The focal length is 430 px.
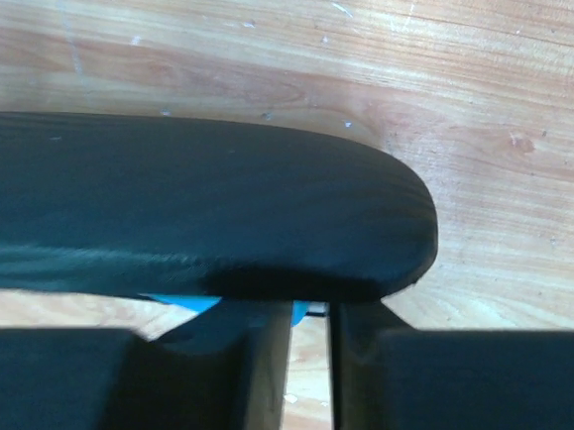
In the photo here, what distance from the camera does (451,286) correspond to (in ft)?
0.540

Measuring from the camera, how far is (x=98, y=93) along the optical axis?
16.7 centimetres

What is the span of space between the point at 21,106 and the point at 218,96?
3.09 inches

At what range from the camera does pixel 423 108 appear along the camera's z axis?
150mm

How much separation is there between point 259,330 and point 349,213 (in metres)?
0.032

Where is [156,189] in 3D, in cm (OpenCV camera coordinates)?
(-2.8, -0.6, 9.6)

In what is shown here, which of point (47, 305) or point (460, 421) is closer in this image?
point (460, 421)

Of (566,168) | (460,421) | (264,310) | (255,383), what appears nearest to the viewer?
(460,421)

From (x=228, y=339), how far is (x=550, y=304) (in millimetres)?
143

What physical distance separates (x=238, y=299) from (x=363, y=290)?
0.027 meters

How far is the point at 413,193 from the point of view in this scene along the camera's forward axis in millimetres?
105

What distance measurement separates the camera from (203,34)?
0.156m

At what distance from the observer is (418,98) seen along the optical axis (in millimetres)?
149

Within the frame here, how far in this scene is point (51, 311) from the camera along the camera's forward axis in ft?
0.639

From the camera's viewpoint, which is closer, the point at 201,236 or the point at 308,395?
the point at 201,236

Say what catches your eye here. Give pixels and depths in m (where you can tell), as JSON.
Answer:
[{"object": "cloth", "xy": [182, 301]}, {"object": "case lid", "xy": [158, 198], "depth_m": 0.094}]

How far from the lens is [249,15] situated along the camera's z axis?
5.97 inches

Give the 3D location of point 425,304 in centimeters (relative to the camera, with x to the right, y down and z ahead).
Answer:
(5.6, 3.6, 16.8)
